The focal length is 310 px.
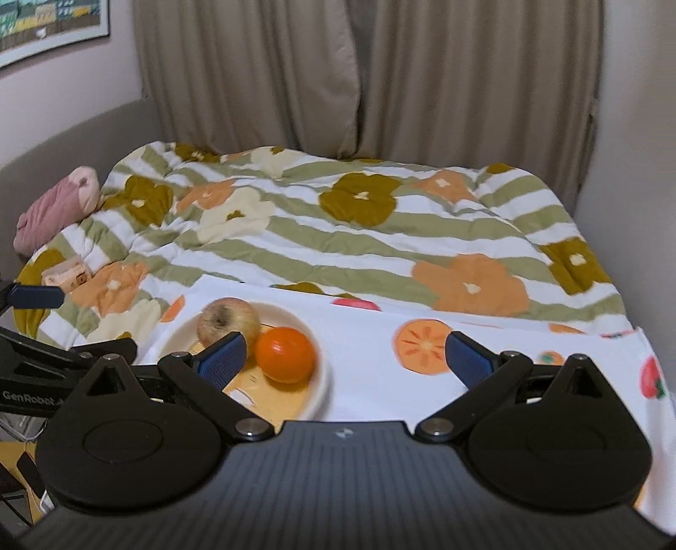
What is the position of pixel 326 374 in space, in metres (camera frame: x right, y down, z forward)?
(-0.016, 0.112, 0.300)

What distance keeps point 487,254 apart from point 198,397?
2.674 feet

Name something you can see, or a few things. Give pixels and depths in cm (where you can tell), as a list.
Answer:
- plate (323, 380): 29.3 cm
- fruit-print cloth (372, 360): 35.1 cm
- pink cushion (55, 207)

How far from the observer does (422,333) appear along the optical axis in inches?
14.92

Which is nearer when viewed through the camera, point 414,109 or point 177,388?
point 177,388

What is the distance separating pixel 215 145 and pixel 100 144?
61.3 cm

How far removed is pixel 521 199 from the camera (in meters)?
0.942

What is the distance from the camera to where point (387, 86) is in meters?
1.118

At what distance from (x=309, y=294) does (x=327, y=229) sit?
466mm

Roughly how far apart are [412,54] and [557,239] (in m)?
0.860

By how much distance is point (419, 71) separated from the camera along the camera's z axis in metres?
1.053

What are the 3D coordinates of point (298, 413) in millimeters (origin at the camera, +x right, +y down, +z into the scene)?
(-43, 148, 280)

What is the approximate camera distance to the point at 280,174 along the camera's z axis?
1.217 metres

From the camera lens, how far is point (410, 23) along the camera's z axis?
0.945 m

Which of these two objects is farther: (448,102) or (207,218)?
(448,102)

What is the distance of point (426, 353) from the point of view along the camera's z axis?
355mm

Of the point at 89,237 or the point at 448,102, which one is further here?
the point at 448,102

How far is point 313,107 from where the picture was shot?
1147mm
